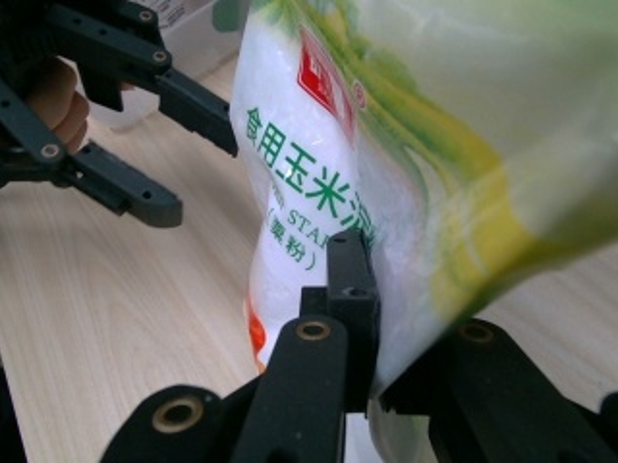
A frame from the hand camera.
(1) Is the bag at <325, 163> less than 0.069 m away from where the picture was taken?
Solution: No
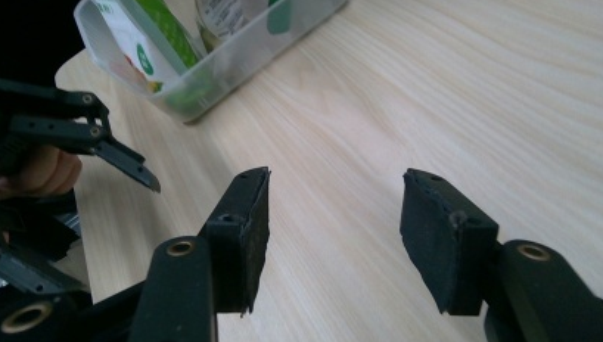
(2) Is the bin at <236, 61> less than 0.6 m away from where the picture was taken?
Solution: Yes
